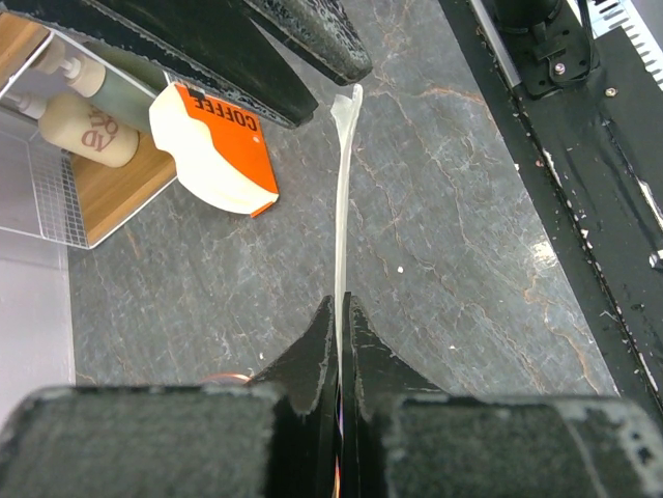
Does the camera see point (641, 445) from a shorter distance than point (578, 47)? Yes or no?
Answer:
yes
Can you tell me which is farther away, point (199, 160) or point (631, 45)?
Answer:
point (199, 160)
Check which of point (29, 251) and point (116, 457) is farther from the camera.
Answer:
point (29, 251)
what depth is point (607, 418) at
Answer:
3.1 cm
